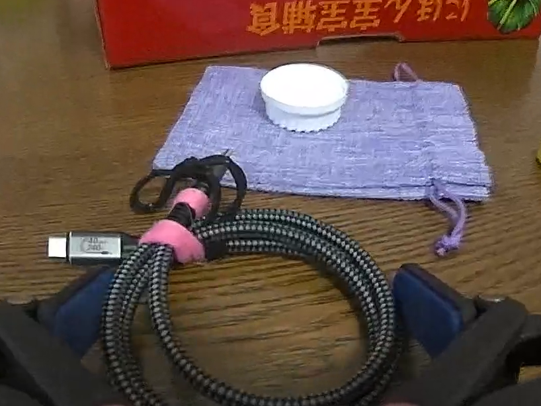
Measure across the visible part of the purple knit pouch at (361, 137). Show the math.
True size: about 14.3 cm
Opposite edges: (175, 123), (478, 146)
Size in the image = sqrt((478 - 175)^2 + (146 - 123)^2) = 304 px
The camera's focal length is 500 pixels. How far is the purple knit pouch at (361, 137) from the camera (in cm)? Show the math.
Depth = focal length * true size / size in the image = 500 * 14.3 / 304 = 23.5 cm
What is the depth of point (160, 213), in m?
0.19
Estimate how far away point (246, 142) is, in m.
0.22
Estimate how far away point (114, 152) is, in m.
0.23
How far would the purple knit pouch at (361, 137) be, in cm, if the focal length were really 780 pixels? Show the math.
Depth = focal length * true size / size in the image = 780 * 14.3 / 304 = 36.7 cm
